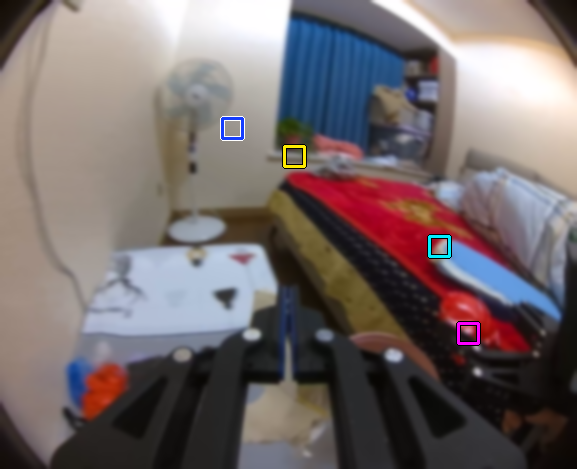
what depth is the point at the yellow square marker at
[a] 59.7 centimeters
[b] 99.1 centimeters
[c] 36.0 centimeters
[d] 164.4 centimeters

[d] 164.4 centimeters

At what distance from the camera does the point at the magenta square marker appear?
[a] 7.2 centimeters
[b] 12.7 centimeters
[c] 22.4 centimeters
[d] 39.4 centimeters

[b] 12.7 centimeters

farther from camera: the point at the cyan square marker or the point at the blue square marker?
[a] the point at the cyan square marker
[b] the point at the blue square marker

[b] the point at the blue square marker

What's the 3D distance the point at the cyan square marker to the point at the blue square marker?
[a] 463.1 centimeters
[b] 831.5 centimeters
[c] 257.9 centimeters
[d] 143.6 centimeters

[d] 143.6 centimeters

